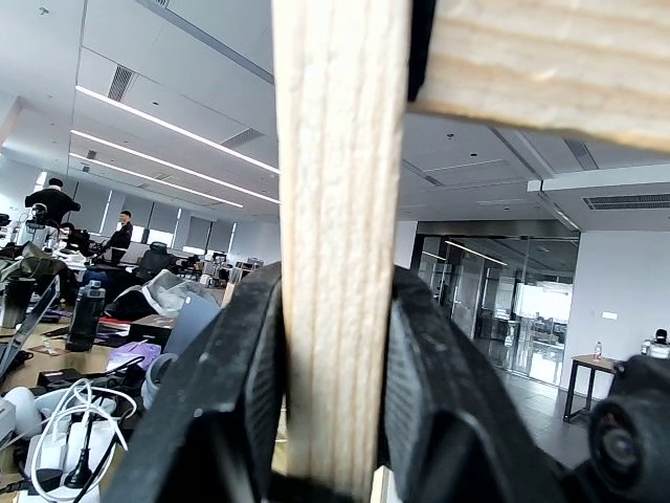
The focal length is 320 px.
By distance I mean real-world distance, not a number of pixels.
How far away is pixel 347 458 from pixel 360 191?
0.192ft

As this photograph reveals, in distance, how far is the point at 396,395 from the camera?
0.062 m

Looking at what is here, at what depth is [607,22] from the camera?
0.204 feet

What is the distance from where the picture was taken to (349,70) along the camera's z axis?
0.198 ft

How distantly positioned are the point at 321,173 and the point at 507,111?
42mm

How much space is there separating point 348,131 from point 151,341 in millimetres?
1294

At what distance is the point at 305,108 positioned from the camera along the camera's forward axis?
6.1cm

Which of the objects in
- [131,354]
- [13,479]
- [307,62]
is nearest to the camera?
[307,62]

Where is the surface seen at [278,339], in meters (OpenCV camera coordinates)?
(-0.012, 0.017, 0.068)

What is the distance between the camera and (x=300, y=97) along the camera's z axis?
61 millimetres

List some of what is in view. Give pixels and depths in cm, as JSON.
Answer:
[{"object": "wooden leg", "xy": [335, 210], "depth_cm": 6.3}, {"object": "crossbar", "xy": [544, 63], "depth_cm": 6.4}]

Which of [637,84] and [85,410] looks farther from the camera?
[85,410]

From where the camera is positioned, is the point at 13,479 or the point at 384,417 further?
the point at 13,479

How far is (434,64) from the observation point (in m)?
0.064

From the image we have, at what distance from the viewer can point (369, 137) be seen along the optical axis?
0.062 metres

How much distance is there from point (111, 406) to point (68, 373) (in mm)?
374

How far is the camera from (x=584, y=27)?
62 millimetres

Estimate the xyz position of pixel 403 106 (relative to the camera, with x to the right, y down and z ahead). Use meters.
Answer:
(0.014, -0.030, 0.063)
